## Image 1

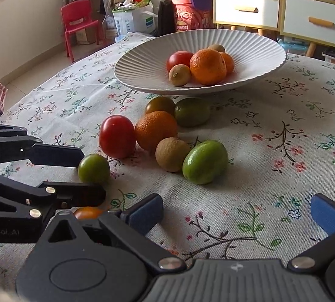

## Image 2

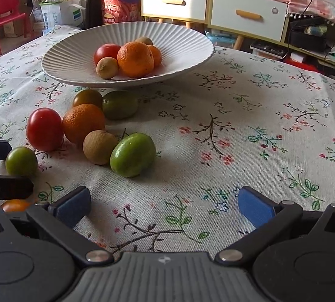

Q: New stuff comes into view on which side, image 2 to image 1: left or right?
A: Left.
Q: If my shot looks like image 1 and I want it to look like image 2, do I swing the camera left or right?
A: Right.
